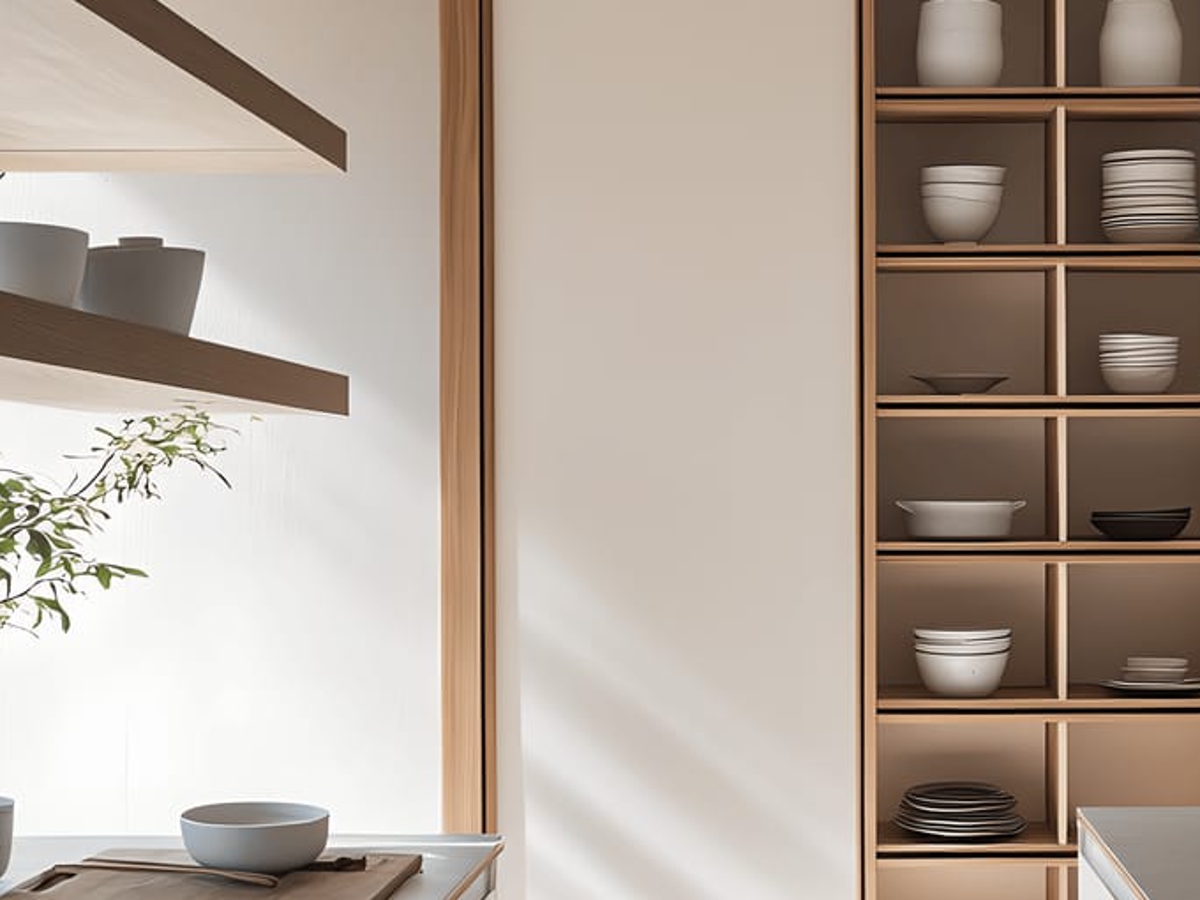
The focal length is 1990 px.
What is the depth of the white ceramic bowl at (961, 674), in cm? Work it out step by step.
Endpoints: (916, 665), (1006, 666)
Real span ≈ 20.8 cm
Span in pixels = √((1006 - 916)² + (666 - 665)²) = 90 px
Distance from the camera = focal length · real span / span in pixels = 1990 · 20.8 / 90 = 459.9 cm
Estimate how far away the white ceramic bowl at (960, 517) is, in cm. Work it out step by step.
Endpoints: (897, 508), (1024, 508)
Real span ≈ 29.2 cm
Span in pixels = 1024 - 897 = 127 px
Distance from the camera = focal length · real span / span in pixels = 1990 · 29.2 / 127 = 457.5 cm
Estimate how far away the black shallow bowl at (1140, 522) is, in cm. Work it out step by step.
Endpoints: (1090, 526), (1190, 522)
Real span ≈ 23.2 cm
Span in pixels = √((1190 - 1090)² + (526 - 522)²) = 100 px
Distance from the camera = focal length · real span / span in pixels = 1990 · 23.2 / 100 = 461.7 cm
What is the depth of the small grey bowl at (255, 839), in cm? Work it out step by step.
Endpoints: (180, 836), (328, 836)
Real span ≈ 18.2 cm
Span in pixels = 328 - 180 = 148 px
Distance from the camera = focal length · real span / span in pixels = 1990 · 18.2 / 148 = 244.7 cm
